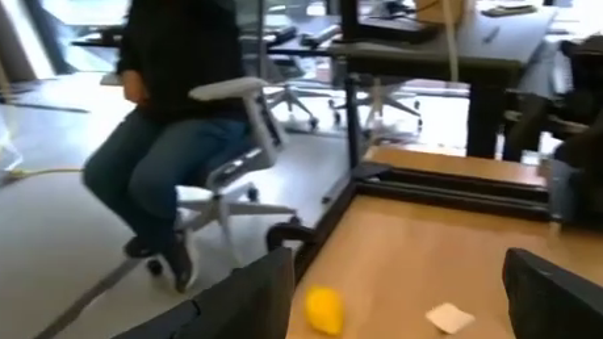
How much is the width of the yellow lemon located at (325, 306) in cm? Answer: about 4.3 cm
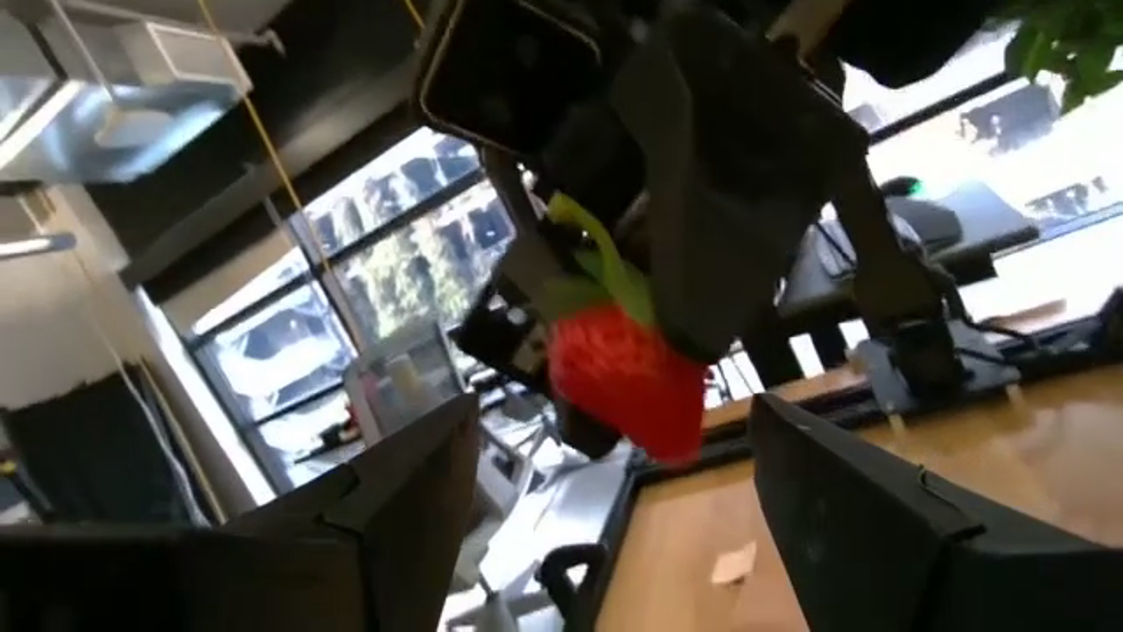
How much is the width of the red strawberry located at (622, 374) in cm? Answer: about 2.2 cm
